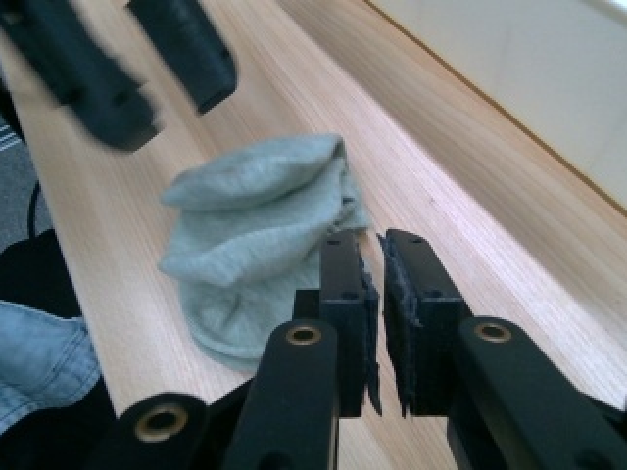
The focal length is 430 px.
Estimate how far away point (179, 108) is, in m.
0.249
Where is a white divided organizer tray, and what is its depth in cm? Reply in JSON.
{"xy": [620, 75], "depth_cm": 14.2}
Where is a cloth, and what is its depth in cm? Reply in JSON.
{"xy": [267, 198], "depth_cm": 18.9}
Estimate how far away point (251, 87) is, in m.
0.249
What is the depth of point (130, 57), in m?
0.277
